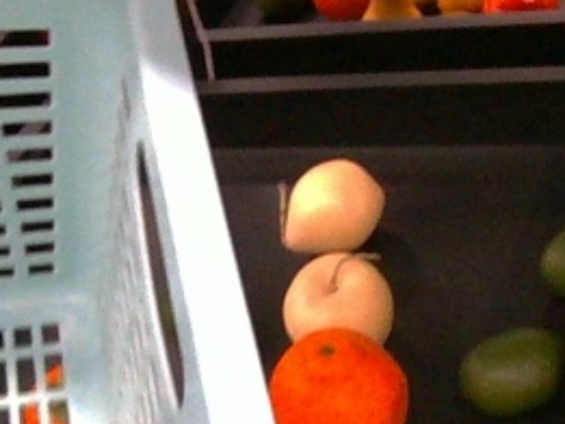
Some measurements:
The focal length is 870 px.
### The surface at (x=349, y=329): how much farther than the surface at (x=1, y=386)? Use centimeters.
The additional distance from the camera to the surface at (x=349, y=329), beyond the surface at (x=1, y=386), is 14.7 centimetres.

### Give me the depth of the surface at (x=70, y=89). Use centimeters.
The z-distance from the camera to the surface at (x=70, y=89) is 36.8 centimetres.

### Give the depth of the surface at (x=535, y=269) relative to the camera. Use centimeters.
The surface at (x=535, y=269) has a depth from the camera of 70.0 centimetres.

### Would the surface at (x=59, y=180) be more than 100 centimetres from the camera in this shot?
no

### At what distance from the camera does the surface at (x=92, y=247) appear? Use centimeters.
From the viewpoint of this photo, the surface at (x=92, y=247) is 43.0 centimetres away.

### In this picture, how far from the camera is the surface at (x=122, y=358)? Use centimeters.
The depth of the surface at (x=122, y=358) is 38.3 centimetres.

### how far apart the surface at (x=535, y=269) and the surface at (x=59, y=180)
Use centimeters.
The Euclidean distance from the surface at (x=535, y=269) to the surface at (x=59, y=180) measures 43.3 centimetres.

